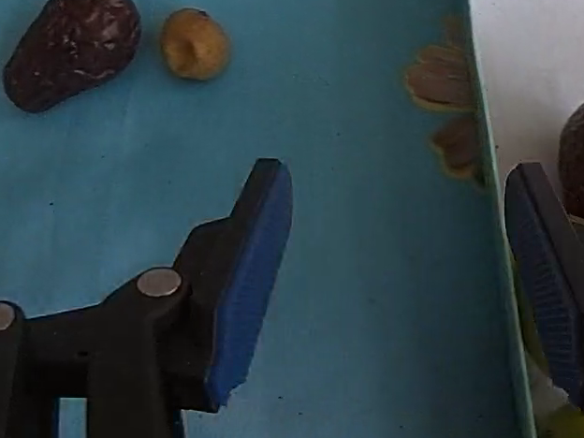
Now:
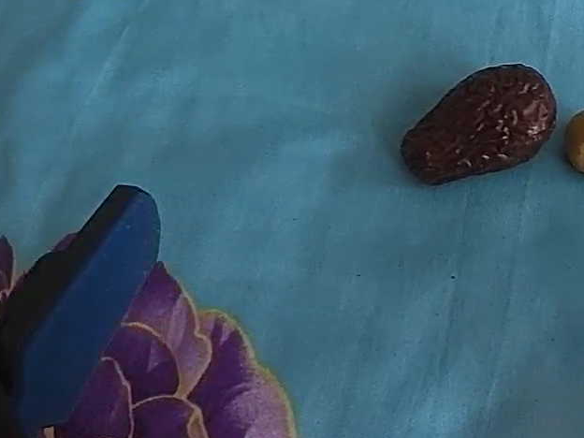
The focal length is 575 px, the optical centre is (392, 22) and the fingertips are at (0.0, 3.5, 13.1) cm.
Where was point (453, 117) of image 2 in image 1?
[33, 39]
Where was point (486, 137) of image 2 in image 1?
[56, 54]
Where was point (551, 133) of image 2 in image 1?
[138, 40]
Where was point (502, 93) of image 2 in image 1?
[68, 6]
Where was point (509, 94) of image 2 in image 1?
[74, 5]
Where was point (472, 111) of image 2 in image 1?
[45, 30]
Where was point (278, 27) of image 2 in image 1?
out of view
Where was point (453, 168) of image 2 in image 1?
[40, 92]
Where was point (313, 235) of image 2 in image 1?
out of view
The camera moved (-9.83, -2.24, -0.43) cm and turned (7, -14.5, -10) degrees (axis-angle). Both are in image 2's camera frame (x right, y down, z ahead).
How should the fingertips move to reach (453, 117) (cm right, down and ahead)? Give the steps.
Match in image 1: (33, 39)
Lens distortion: too large to triangulate
Depth by eye ≈ 19.5 cm
Right of the camera = (x − centre x) × depth ÷ focal length = (453 − 392) × 19.5 ÷ 575 = 2.1 cm
Down from the camera = (y − centre y) × depth ÷ focal length = (117 − 22) × 19.5 ÷ 575 = 3.2 cm
Offset = (right, down, depth) − fingertips = (2.1, 3.2, 19.5) − (0.0, 3.5, 13.1) = (2.1, -0.3, 6.4) cm
If I closed now, would that point be between the fingertips? no
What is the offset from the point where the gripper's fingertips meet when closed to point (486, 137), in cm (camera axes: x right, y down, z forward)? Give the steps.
Match in image 1: (56, 54)
Lens distortion: too large to triangulate
Depth by eye ≈ 18.9 cm
Right of the camera = (x − centre x) × depth ÷ focal length = (486 − 392) × 18.9 ÷ 575 = 3.1 cm
Down from the camera = (y − centre y) × depth ÷ focal length = (137 − 22) × 18.9 ÷ 575 = 3.8 cm
Offset = (right, down, depth) − fingertips = (3.1, 3.8, 18.9) − (0.0, 3.5, 13.1) = (3.1, 0.3, 5.8) cm
If I closed now, would that point be between the fingertips? no
